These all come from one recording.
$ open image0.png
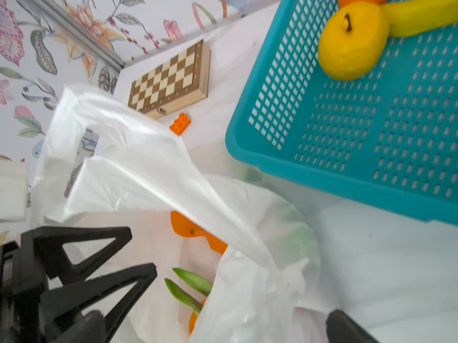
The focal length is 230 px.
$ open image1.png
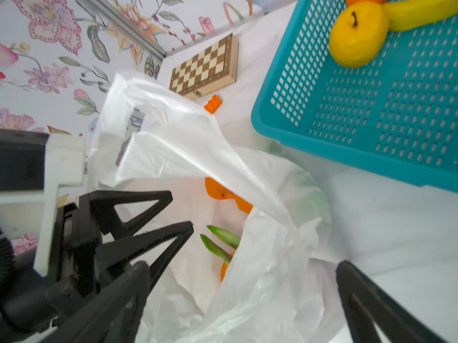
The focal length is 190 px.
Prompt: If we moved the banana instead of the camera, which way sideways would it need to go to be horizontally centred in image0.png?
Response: left

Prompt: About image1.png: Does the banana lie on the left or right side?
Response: right

